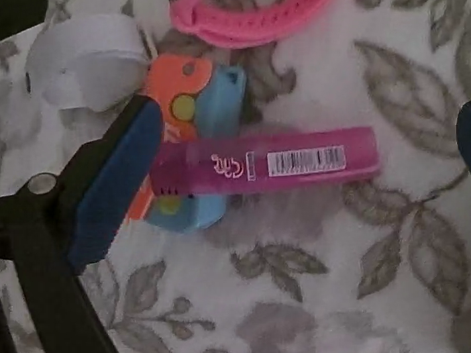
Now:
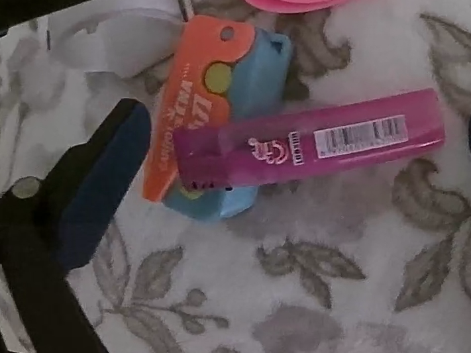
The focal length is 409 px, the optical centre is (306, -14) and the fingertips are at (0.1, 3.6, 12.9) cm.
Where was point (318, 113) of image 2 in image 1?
[271, 134]
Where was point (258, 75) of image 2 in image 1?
[217, 104]
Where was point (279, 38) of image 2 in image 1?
[234, 70]
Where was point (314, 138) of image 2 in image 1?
[266, 159]
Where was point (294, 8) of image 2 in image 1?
[245, 43]
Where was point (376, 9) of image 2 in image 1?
[316, 40]
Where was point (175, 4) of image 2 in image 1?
[140, 45]
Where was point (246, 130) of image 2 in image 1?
[210, 149]
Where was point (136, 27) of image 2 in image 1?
[108, 67]
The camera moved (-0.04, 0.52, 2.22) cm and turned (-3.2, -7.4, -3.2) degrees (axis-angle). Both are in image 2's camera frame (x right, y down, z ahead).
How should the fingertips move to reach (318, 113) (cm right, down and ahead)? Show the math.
Same point in image 1: (271, 134)
Lens distortion: small
Corrected for the turn = (271, 134) rotated by (3.2, 7.4, 3.2) degrees = (317, 107)
Shift in y = 107 - 113 = -6 px, too small to triangulate
Depth by eye ≈ 11.6 cm
Right of the camera ≈ 0.4 cm
Down from the camera ≈ 3.8 cm
Offset = (right, down, depth) - fingertips = (0.4, 3.8, 11.6) - (0.1, 3.6, 12.9) = (0.3, 0.2, -1.3) cm
Is that point where the fingertips would close? yes
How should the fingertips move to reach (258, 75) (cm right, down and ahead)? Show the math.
Same point in image 1: (217, 104)
Lens distortion: small
Corrected for the turn = (217, 104) rotated by (3.2, 7.4, 3.2) degrees = (266, 74)
Shift in x = 266 - 258 = 8 px, too small to triangulate
Depth by eye ≈ 12.9 cm
Right of the camera = (x - centre x) · depth / focal length = (258 - 306) · 12.9 / 409 = -1.5 cm
Down from the camera = (y - centre y) · depth / focal length = (75 - (-14)) · 12.9 / 409 = 2.8 cm
Offset = (right, down, depth) - fingertips = (-1.5, 2.8, 12.9) - (0.1, 3.6, 12.9) = (-1.6, -0.8, 0.0) cm
Is that point where the fingertips would close? yes
